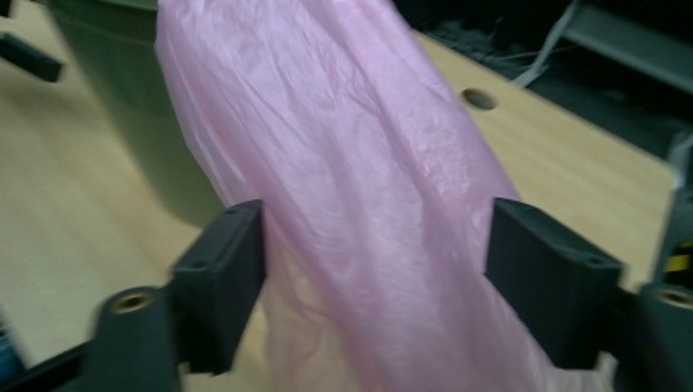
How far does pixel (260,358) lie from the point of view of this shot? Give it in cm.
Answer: Around 23.5 cm
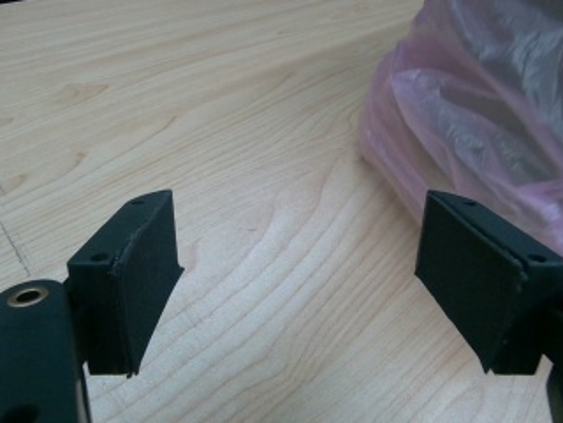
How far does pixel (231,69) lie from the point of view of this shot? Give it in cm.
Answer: Around 30.8 cm
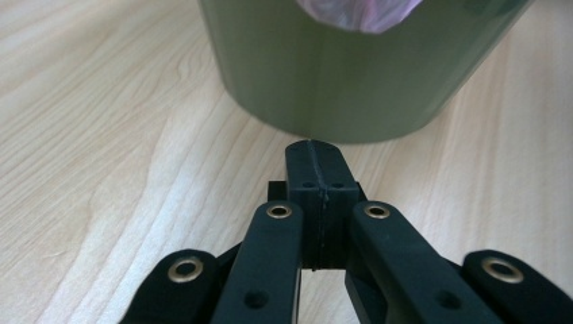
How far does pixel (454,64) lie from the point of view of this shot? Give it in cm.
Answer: Around 12.6 cm
